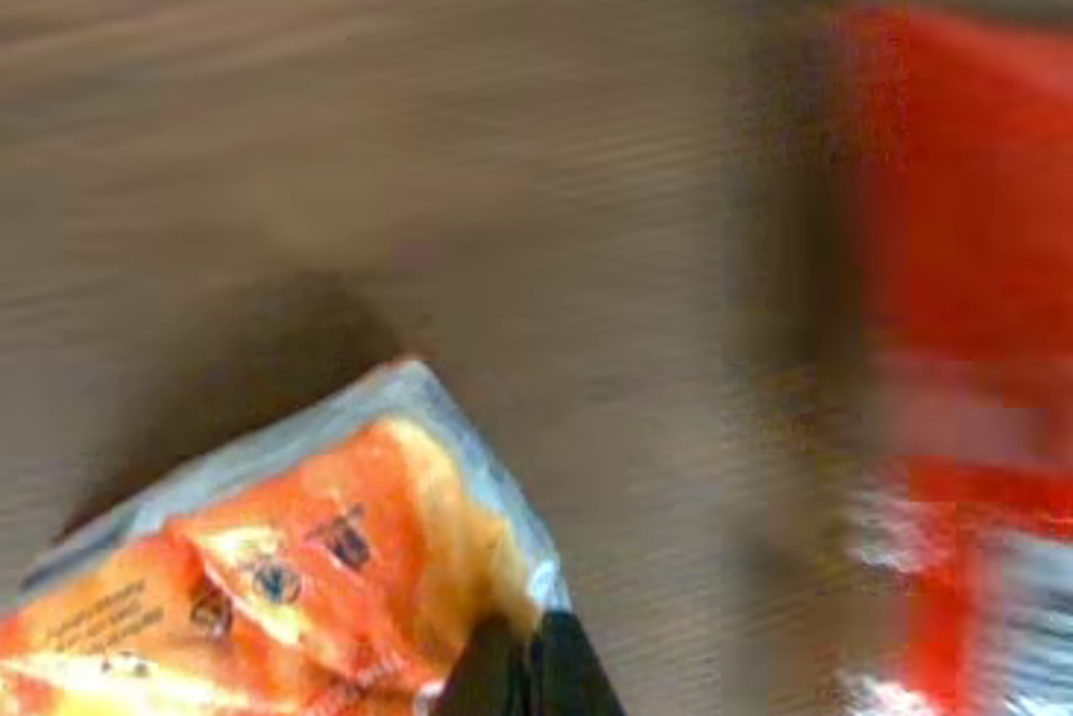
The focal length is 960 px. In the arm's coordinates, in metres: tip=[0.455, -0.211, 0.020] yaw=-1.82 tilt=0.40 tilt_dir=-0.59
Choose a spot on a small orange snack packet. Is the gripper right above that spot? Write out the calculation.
Small orange snack packet: at (259, 635)
Going straight down, the gripper lands at: (498, 572)
Offset right in the image ≈ -0.027 m
Offset up in the image ≈ 0.001 m
Image right, in the arm's axes = (cos(yaw), sin(yaw)) = (cos(-1.82), sin(-1.82)) = (-0.247, -0.969)
Image up, in the arm's axes = (-sin(yaw), cos(yaw)) = (0.969, -0.247)
Move = offset right × image right + offset up × image up = -0.027 × (-0.247, -0.969) + 0.001 × (0.969, -0.247) = (0.008, 0.026) m
Target = tip + move = (0.455, -0.211) + (0.008, 0.026) = (0.463, -0.185) m
Distance to move = √(0.008² + 0.026²) = 0.027 m
Lined up (within 0.02 m)? 0.027 ≥ 0.02, so no
